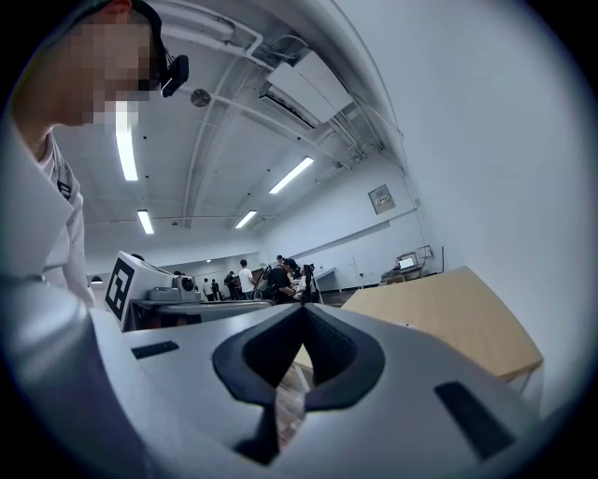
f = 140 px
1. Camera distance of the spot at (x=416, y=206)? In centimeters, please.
229.2 cm.
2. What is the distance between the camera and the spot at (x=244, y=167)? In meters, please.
2.852 m.
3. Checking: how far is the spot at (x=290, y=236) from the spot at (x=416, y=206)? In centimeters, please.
378.7 cm.
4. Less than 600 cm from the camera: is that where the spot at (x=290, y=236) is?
Yes.
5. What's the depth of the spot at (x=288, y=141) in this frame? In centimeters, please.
248.1 cm.
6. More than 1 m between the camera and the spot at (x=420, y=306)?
No.
